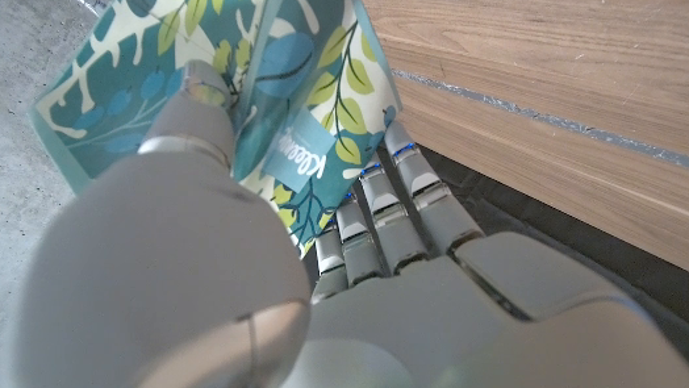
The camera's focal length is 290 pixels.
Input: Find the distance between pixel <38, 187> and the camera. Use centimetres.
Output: Looks like 90.1 cm.
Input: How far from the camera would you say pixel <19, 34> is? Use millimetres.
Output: 765 mm from the camera.
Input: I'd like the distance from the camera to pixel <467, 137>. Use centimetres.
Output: Estimated at 54.6 cm.
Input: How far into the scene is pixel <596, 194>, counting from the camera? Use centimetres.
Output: 41.5 cm.
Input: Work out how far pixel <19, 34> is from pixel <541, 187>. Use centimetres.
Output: Roughly 120.1 cm.
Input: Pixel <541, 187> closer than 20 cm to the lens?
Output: No.
